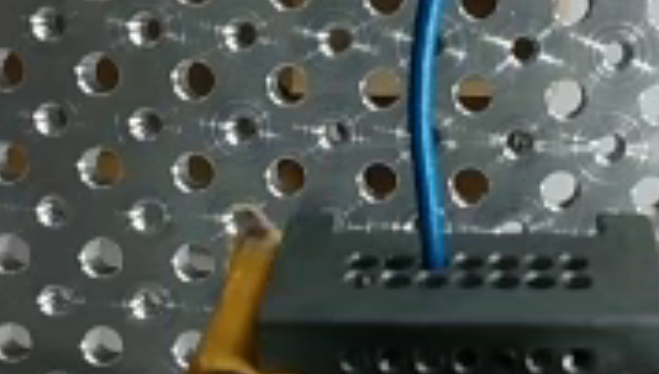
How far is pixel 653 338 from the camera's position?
0.352 ft

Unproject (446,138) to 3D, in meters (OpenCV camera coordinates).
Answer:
(0.025, -0.010, 0.237)

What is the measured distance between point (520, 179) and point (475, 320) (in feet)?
0.431

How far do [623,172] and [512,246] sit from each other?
0.123m

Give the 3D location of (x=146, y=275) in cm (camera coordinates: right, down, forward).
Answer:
(-4.0, 2.0, 25.0)

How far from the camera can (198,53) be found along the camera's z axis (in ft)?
0.788

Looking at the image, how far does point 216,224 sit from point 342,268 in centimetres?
13.0

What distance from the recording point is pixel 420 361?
0.112m

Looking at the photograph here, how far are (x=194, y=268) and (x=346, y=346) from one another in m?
0.142

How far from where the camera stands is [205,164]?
0.816 ft

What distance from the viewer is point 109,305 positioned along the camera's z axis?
0.252 m

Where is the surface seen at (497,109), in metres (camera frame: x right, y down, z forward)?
(0.036, -0.017, 0.235)

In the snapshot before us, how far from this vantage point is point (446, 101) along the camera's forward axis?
9.28 inches

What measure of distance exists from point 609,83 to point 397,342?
136 mm

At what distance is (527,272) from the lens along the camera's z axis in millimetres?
115

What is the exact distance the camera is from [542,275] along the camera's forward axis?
0.115 meters

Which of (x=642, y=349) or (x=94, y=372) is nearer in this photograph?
(x=642, y=349)

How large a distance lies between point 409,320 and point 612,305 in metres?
0.021

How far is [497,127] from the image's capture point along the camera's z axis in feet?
0.772
